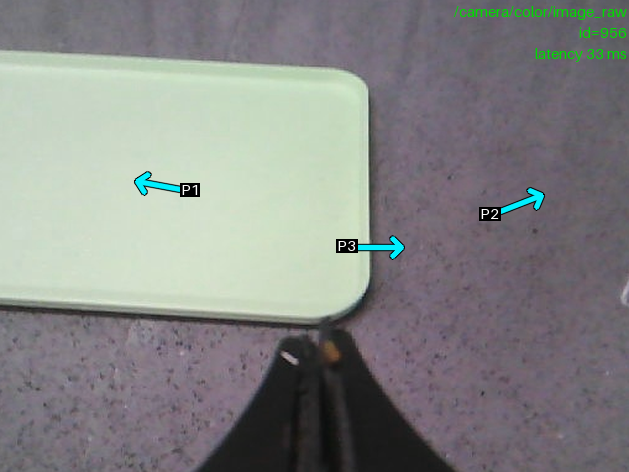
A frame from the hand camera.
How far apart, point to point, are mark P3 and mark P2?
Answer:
11.4 cm
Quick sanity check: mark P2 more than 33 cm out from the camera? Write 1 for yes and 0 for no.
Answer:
1
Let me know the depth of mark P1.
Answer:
41.7 cm
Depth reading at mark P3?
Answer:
38.2 cm
